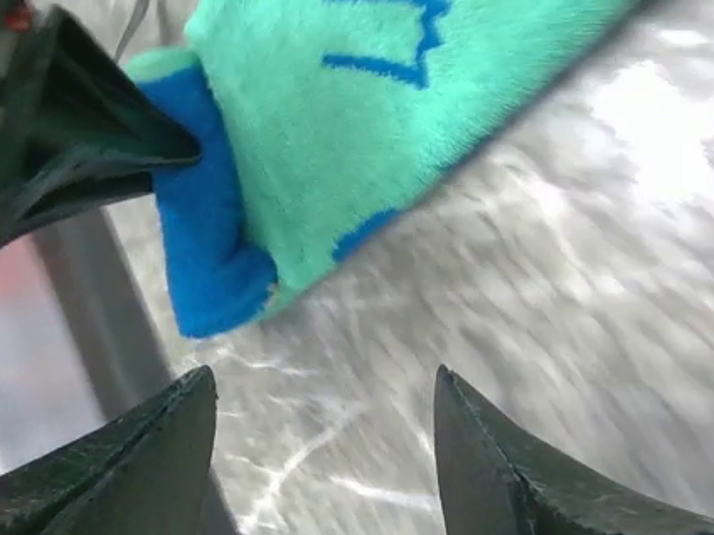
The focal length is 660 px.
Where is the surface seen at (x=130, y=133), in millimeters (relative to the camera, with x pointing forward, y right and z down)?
(256, -87, -51)

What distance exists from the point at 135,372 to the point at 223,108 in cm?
20.7

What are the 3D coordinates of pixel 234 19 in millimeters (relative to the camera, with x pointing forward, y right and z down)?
(271, -49, -100)

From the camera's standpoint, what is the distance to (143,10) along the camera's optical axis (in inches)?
13.38

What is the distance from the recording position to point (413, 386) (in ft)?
0.799

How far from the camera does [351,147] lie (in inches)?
9.41

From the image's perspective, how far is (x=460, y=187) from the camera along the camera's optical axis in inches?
8.43

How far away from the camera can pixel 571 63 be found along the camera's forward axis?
18.0 centimetres

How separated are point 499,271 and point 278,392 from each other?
14.2 cm

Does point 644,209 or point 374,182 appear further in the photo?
point 374,182

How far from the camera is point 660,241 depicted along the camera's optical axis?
0.560 feet

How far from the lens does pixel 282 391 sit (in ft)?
1.003

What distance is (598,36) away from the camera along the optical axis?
6.87 inches

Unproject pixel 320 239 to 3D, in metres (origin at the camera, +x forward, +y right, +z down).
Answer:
(0.258, -0.014, -0.011)

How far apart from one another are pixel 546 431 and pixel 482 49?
4.61 inches

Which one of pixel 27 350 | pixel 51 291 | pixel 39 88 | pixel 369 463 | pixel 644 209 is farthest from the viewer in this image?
pixel 27 350

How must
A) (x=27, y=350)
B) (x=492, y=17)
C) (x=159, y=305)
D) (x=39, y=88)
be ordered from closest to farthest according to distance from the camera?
1. (x=492, y=17)
2. (x=39, y=88)
3. (x=159, y=305)
4. (x=27, y=350)

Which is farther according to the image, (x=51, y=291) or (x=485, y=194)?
(x=51, y=291)

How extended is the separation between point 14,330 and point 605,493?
62.6cm

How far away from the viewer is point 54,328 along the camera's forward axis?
515 millimetres

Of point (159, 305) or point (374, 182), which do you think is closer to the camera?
point (374, 182)

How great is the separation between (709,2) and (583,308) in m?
0.082

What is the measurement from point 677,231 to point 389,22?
113mm
